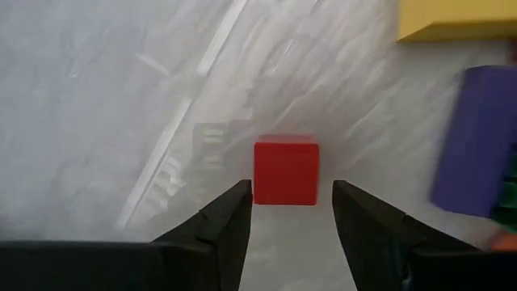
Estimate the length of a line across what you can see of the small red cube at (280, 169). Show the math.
True span ~ 3.0 cm
Endpoints: (254, 169), (319, 169)
Span in pixels = 319 - 254 = 65 px
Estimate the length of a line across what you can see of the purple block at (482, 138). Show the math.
True span ~ 7.6 cm
Endpoints: (460, 213), (504, 66)
Span in pixels = sqrt((504 - 460)**2 + (213 - 66)**2) = 153 px
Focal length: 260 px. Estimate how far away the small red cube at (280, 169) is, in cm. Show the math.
Distance from the camera = focal length * true span / span in pixels = 260 * 3.0 / 65 = 12.0 cm
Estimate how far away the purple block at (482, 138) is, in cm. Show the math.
Distance from the camera = focal length * true span / span in pixels = 260 * 7.6 / 153 = 12.9 cm
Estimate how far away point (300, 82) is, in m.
0.14
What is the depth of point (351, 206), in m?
0.08
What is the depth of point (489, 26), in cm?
11.4
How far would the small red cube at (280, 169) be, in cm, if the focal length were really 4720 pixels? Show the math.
Distance from the camera = focal length * true span / span in pixels = 4720 * 3.0 / 65 = 217.8 cm
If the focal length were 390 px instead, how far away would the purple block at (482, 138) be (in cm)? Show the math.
Distance from the camera = focal length * true span / span in pixels = 390 * 7.6 / 153 = 19.4 cm
